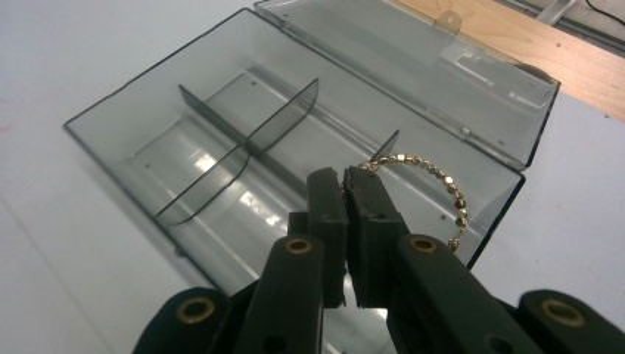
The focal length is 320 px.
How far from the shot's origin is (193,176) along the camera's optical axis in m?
0.190

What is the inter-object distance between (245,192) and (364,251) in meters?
0.120

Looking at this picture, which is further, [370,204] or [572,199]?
[572,199]

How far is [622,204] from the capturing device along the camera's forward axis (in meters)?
0.185

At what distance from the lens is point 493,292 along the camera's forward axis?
16.1 centimetres

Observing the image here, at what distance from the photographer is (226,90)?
0.221 metres

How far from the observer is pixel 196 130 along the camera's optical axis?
205 mm

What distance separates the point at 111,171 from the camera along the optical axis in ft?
0.627

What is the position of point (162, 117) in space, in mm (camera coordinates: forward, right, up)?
(201, -94, 37)

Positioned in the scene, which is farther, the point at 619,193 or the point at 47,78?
the point at 47,78

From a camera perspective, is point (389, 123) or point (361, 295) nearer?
point (361, 295)

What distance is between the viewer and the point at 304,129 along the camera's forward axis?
0.204 meters

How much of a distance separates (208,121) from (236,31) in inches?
2.39

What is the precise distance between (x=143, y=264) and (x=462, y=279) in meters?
0.159

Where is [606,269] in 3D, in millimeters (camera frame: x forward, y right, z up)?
(167, 155, -49)

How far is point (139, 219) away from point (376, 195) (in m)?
0.146

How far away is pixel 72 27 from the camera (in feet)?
0.822

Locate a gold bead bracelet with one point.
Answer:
(444, 179)

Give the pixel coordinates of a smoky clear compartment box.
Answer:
[146, 139]
